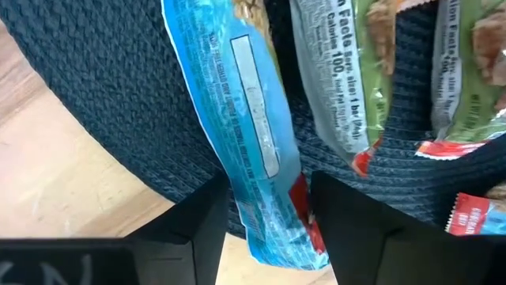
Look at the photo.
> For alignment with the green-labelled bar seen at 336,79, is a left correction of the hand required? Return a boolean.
False
